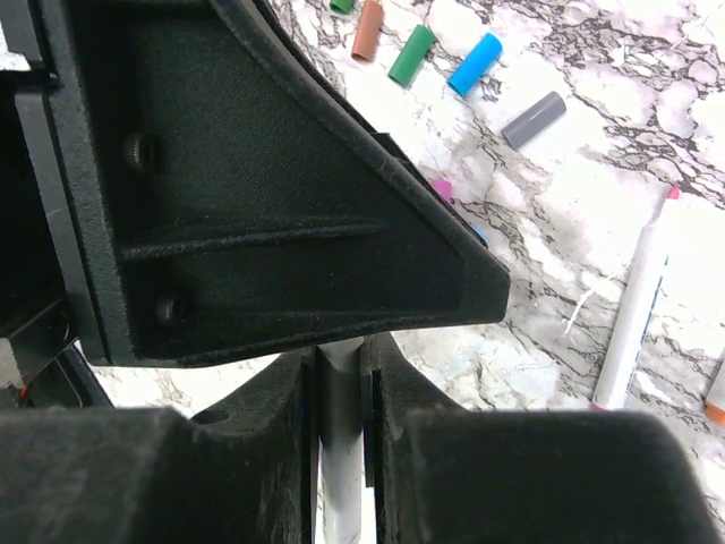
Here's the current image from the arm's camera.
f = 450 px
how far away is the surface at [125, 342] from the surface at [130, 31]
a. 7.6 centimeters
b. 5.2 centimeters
b. 5.2 centimeters
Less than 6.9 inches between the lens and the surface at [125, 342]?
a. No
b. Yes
b. Yes
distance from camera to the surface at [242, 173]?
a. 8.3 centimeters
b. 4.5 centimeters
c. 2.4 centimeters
a. 8.3 centimeters
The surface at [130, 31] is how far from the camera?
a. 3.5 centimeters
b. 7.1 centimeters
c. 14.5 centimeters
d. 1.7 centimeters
b. 7.1 centimeters
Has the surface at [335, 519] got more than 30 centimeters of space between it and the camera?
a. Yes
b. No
b. No
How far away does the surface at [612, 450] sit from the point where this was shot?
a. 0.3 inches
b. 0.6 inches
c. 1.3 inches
c. 1.3 inches
